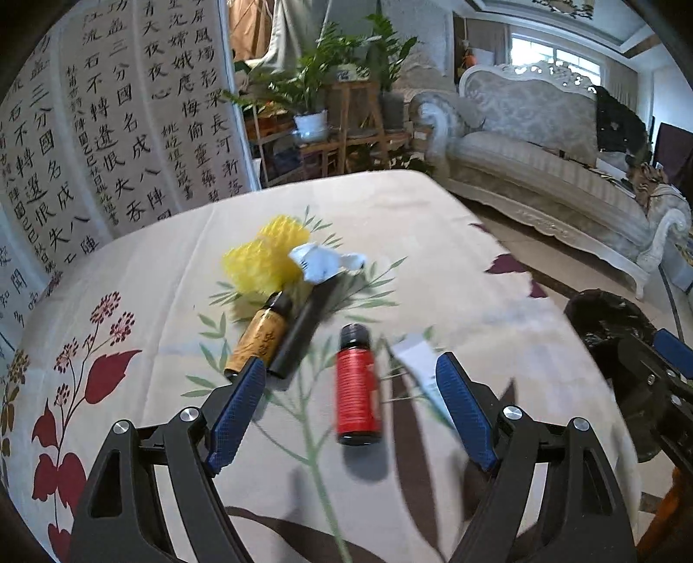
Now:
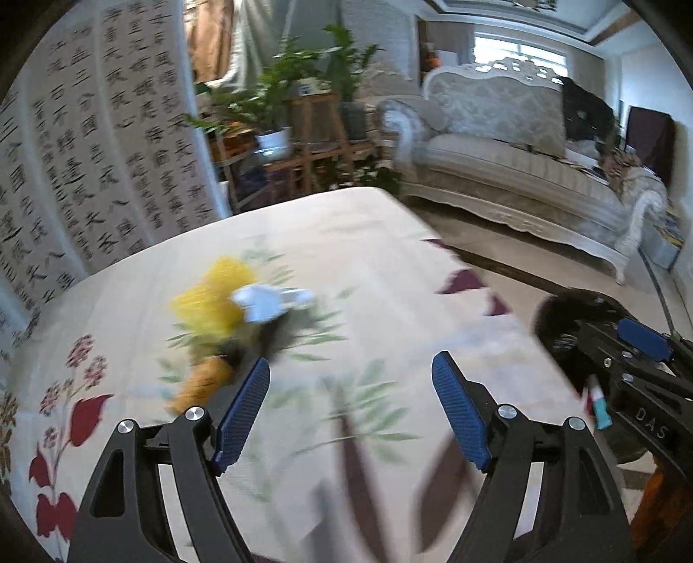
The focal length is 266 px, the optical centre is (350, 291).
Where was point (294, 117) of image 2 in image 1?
[331, 102]
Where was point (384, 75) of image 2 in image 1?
[421, 68]
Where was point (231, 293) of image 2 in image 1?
[290, 250]
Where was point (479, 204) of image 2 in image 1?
[508, 204]
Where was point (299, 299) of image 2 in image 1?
[355, 263]
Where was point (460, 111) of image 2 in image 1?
[495, 111]
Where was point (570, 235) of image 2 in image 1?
[594, 245]
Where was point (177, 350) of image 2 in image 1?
[219, 307]
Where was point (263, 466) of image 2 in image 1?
[308, 426]
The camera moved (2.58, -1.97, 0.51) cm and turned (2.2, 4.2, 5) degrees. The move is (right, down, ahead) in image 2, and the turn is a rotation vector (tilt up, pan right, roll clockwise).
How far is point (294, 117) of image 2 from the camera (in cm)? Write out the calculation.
Same point in image 1: (331, 102)
Lens distortion: too large to triangulate
Depth by eye ≈ 101.8 cm
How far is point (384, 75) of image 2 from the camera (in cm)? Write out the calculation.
Same point in image 1: (421, 68)
Lens distortion: too large to triangulate
Depth by eye ≈ 261.0 cm
